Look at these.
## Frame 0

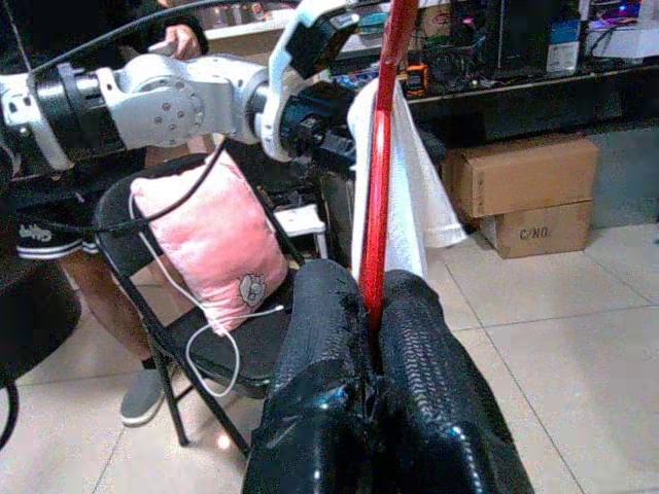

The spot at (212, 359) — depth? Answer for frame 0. 83.7cm
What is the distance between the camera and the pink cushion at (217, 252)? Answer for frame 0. 87.8cm
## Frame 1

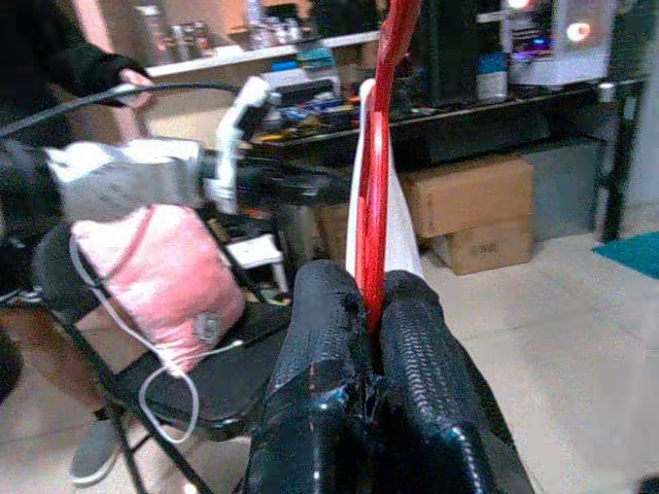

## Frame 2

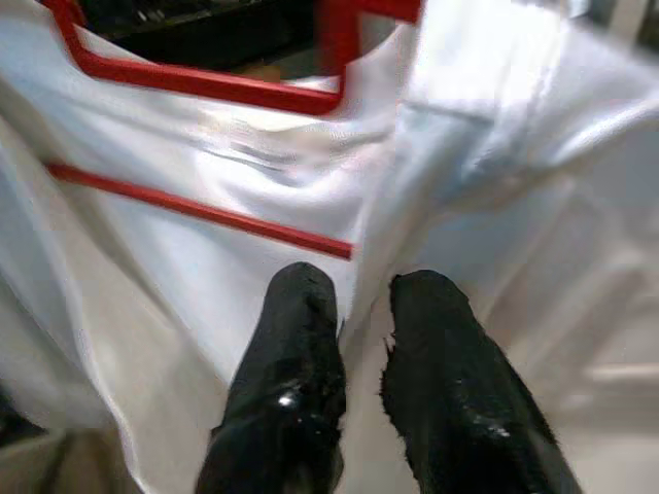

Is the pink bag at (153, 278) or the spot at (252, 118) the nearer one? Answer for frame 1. The spot at (252, 118)
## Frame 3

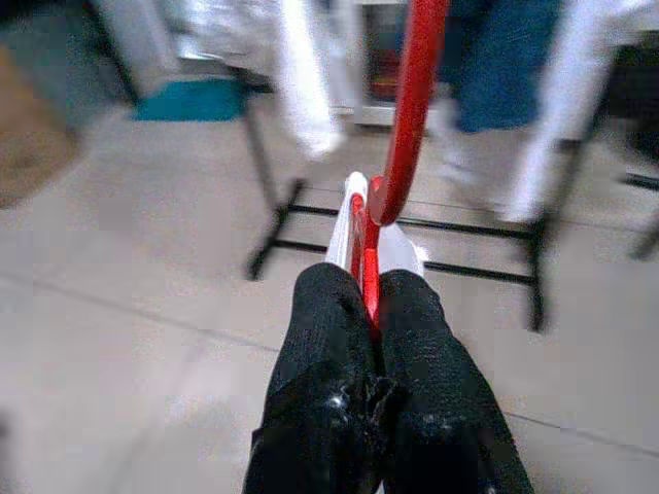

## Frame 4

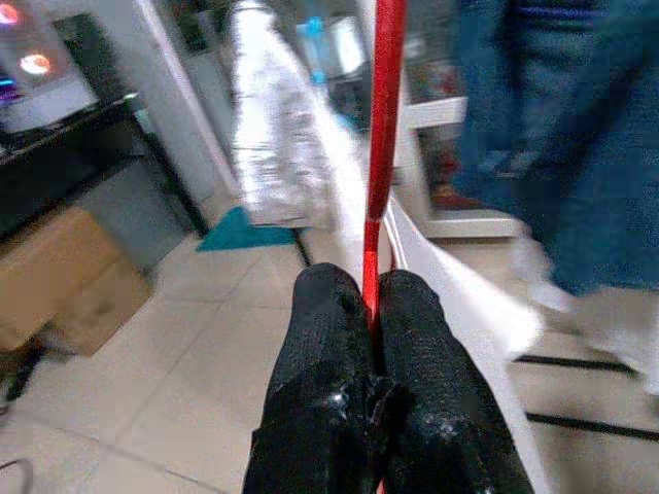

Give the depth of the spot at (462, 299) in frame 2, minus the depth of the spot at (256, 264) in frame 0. -85.4cm
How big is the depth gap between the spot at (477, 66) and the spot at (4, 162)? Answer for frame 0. 112.7cm
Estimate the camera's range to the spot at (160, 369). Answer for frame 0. 92.4cm
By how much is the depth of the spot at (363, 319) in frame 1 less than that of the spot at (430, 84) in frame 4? 91.7cm
